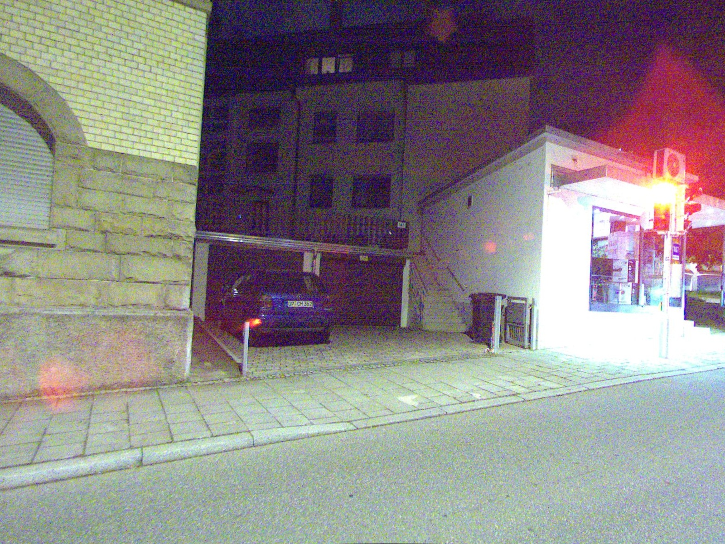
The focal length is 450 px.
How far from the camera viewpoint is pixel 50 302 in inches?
204

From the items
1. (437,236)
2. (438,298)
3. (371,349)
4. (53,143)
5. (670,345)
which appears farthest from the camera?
(437,236)

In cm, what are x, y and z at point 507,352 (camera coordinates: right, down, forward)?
(263, 141, 789)

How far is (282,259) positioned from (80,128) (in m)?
7.66

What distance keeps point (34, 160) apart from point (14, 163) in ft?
0.59

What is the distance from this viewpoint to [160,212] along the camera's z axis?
563 centimetres

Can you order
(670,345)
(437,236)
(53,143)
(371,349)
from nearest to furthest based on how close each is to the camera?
(53,143)
(371,349)
(670,345)
(437,236)

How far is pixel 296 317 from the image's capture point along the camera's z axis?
321 inches

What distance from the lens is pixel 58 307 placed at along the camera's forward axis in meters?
5.16

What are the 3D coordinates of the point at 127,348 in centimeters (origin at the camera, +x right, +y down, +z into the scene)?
(-275, 87, 545)

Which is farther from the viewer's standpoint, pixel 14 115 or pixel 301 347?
pixel 301 347

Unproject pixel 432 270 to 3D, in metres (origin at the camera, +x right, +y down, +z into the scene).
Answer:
(2.41, -0.04, 14.95)

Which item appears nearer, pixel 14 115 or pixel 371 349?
pixel 14 115

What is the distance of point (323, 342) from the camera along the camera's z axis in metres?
8.66

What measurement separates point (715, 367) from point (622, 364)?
1.81 meters

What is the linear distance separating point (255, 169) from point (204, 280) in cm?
890

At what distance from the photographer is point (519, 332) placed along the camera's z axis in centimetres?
912

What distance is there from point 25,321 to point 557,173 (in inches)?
341

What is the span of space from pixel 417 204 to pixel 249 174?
7.64 m

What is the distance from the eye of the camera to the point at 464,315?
12142mm

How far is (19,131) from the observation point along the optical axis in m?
5.26

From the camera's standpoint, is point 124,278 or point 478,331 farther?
point 478,331

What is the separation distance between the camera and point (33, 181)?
530cm
